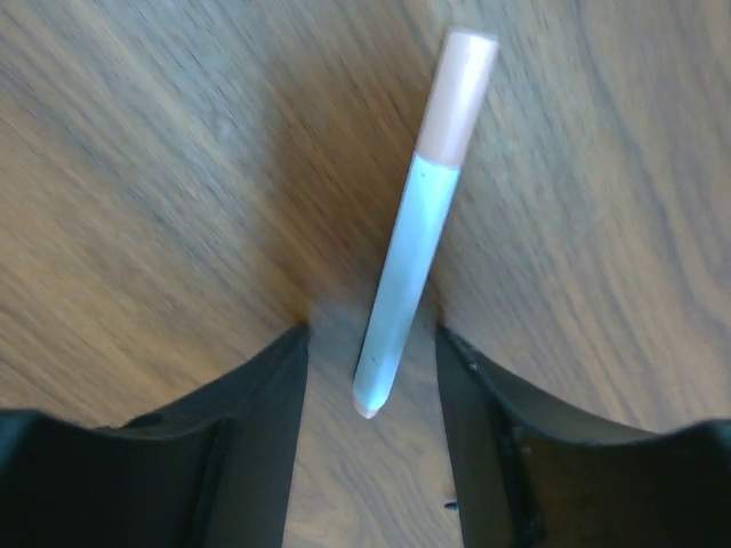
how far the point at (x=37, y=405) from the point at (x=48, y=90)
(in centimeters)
approx. 12.0 cm
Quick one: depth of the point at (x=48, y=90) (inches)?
approx. 4.4 in
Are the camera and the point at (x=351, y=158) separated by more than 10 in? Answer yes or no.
no
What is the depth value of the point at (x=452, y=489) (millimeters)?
approx. 200 mm
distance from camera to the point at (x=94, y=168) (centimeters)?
approx. 12.1 cm
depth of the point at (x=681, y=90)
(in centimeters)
approx. 11.4 cm
